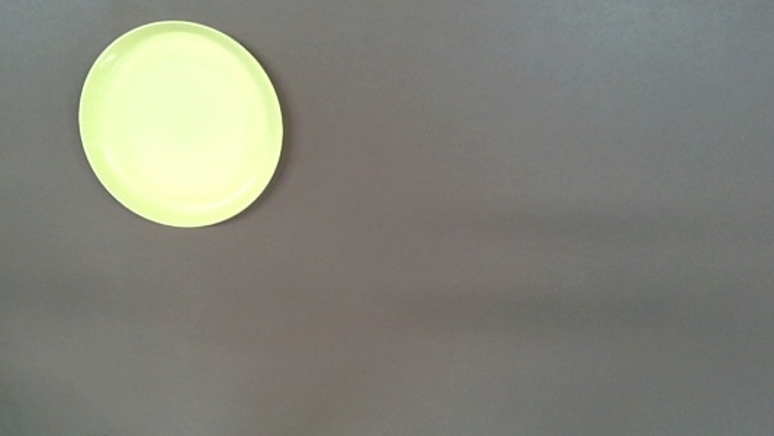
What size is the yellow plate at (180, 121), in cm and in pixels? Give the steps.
True size ~ 18.6 cm
Edges: (180, 22), (180, 225)
Apparent size = 225 - 22 = 203 px
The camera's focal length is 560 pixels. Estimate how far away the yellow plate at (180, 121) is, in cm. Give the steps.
Depth = focal length * true size / apparent size = 560 * 18.6 / 203 = 51.3 cm
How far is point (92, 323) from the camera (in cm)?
59.6
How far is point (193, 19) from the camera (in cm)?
49.9
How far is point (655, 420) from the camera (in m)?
0.635
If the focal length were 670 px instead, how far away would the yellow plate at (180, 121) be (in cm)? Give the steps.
Depth = focal length * true size / apparent size = 670 * 18.6 / 203 = 61.4 cm
